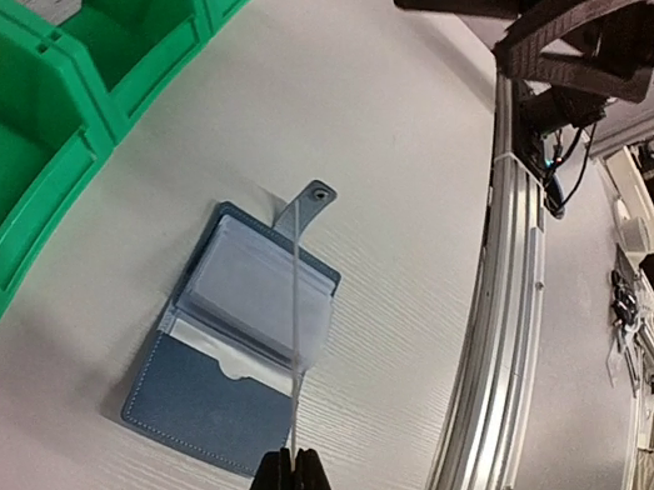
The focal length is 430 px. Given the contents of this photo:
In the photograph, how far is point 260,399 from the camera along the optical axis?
252 mm

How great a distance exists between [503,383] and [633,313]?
0.472 meters

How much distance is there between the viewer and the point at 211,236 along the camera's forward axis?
10.63 inches

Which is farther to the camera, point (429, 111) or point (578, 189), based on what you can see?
point (578, 189)

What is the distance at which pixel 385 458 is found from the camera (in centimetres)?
30.4

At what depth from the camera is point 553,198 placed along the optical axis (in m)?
0.577

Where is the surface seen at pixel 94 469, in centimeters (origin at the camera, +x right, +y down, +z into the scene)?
(-12.7, 12.6, 19.0)

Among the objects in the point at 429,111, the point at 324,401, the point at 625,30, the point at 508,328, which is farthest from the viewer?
the point at 429,111

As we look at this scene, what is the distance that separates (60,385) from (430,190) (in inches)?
14.39

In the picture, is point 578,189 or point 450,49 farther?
point 578,189

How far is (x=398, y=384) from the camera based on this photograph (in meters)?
0.330

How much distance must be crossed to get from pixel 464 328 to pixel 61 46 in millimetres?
393

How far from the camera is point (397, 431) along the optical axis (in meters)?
0.316

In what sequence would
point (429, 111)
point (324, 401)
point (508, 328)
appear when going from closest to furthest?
point (324, 401)
point (508, 328)
point (429, 111)

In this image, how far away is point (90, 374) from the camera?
206 mm

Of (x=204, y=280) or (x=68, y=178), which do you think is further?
(x=204, y=280)

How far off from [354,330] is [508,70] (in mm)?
233

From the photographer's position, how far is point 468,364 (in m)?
0.387

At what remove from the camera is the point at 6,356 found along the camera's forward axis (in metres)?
0.180

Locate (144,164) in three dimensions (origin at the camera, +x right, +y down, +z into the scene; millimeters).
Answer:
(-119, -54, 259)

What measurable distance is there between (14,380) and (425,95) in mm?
482

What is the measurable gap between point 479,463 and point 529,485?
0.377ft

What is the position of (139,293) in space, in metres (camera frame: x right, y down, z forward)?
(-0.111, 0.029, 0.236)
